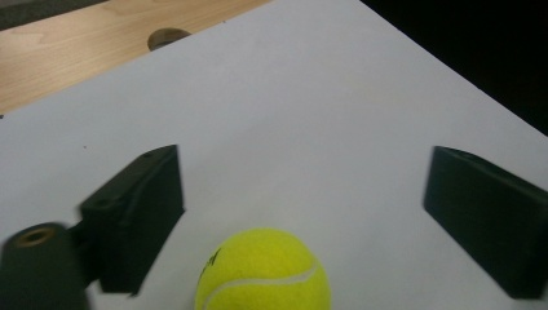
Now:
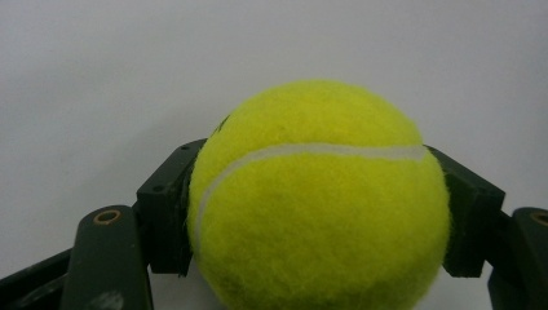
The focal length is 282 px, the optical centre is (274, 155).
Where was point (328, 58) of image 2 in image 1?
[289, 181]
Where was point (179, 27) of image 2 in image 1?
[188, 164]
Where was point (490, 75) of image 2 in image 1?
[401, 187]
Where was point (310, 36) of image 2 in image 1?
[277, 165]
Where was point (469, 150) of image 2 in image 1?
[384, 245]
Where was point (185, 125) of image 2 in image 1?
[192, 237]
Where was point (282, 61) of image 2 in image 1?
[258, 185]
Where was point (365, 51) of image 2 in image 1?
[314, 174]
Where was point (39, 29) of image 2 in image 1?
[97, 170]
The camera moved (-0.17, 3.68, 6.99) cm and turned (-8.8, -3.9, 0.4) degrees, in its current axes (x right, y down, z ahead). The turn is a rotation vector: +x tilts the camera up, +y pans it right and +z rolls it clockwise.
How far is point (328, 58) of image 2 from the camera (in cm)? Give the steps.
Same point in image 1: (289, 181)
Lens distortion: small
Corrected for the turn = (289, 181) rotated by (8.8, 3.9, -0.4) degrees = (308, 137)
Disparity in y = 137 − 58 = 79 px
Pixels from centre = 137 − 155 = -18 px
Depth = (focal length × move down − pixels from centre × move ahead) / disparity = (282 × 3.68 − (-18) × 6.99) / 79 = (1037.76 − (-125.82)) / 79 = 1163.58 / 79 = 14.7 cm
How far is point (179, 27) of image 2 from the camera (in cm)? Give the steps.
Same point in image 1: (188, 164)
Lens distortion: small
Corrected for the turn = (188, 164) rotated by (8.8, 3.9, -0.4) degrees = (208, 121)
Disparity in y = 121 − 27 = 94 px
Pixels from centre = 121 − 155 = -34 px
Depth = (focal length × move down − pixels from centre × move ahead) / disparity = (282 × 3.68 − (-34) × 6.99) / 94 = (1037.76 − (-237.66)) / 94 = 1275.42 / 94 = 13.6 cm
